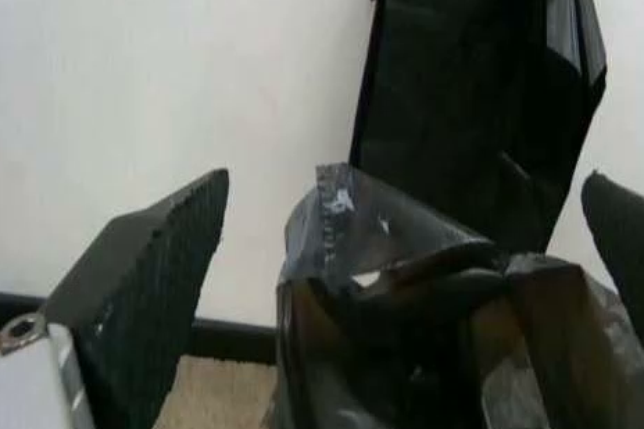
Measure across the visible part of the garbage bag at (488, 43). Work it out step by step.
Real span ~ 24.6 cm
Edges: (372, 28), (603, 59)
Apparent span = sqrt((603 - 372)**2 + (59 - 28)**2) = 233 px
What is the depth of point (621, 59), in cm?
59.1
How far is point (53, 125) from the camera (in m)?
0.497
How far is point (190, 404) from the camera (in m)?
0.590
